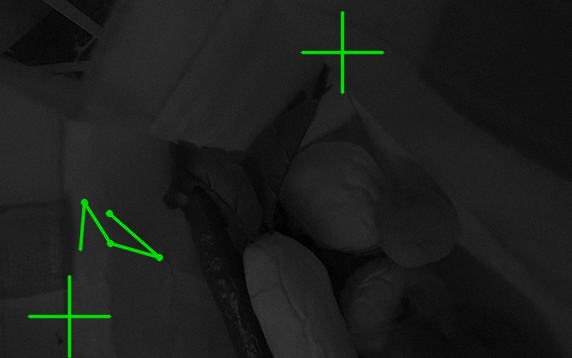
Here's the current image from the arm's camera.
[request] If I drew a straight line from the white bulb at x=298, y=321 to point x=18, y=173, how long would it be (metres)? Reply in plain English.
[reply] Roughly 0.149 m in a straight line.
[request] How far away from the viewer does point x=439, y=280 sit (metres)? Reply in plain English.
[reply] I'd estimate 0.206 m.
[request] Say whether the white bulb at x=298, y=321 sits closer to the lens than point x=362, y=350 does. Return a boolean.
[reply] True
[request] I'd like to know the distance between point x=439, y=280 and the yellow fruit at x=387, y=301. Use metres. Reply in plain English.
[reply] Around 0.031 m.
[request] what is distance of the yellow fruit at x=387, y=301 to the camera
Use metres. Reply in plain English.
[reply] The yellow fruit at x=387, y=301 sits about 0.201 m away.
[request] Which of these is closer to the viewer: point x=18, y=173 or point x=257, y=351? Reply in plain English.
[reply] Should be point x=18, y=173.
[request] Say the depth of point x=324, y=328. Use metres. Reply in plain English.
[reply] Estimated at 0.178 m.
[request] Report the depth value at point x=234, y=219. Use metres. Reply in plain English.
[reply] Estimated at 0.201 m.
